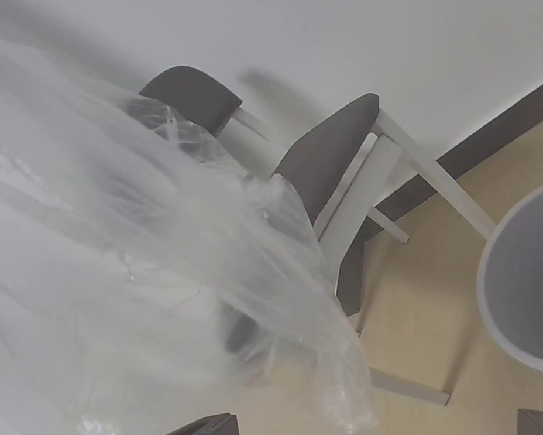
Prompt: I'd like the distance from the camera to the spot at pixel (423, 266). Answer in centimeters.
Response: 72.2cm

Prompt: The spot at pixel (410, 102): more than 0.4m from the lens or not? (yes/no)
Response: Yes

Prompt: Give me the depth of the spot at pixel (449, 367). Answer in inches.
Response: 19.1in

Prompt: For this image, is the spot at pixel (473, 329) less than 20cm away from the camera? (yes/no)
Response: No

